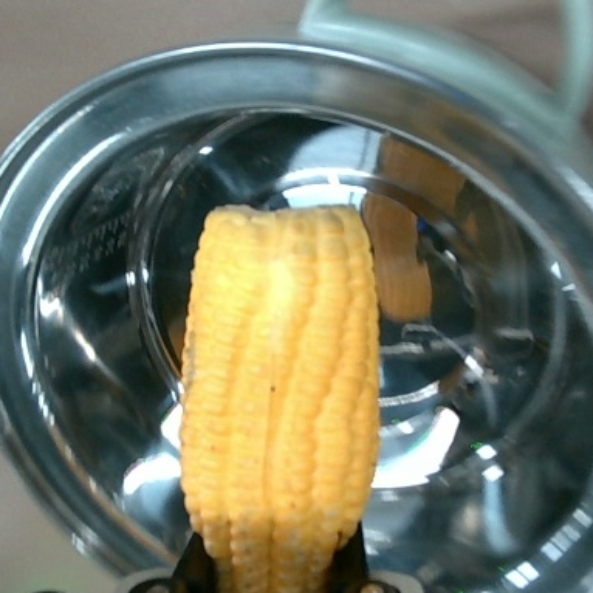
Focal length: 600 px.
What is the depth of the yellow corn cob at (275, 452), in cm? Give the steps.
Actual size ≈ 4.0 cm
Edge pixels: (183, 452), (377, 452)
Size in pixels = 377 - 183 = 194 px
Depth = focal length · actual size / size in pixels = 600 · 4.0 / 194 = 12.4 cm
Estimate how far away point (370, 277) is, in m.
0.126
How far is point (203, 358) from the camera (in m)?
0.123
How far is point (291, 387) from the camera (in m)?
0.121
